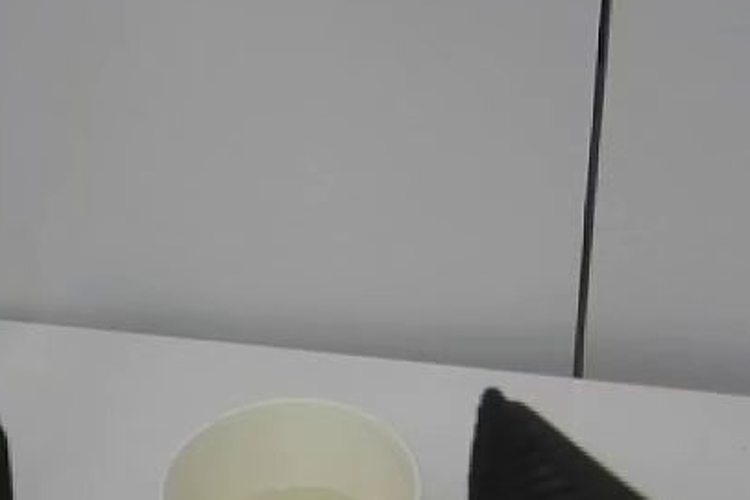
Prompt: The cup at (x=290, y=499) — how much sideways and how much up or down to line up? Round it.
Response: Right: 2cm, down: 12cm.

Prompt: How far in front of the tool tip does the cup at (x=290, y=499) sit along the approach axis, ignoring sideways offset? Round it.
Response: About 14cm.

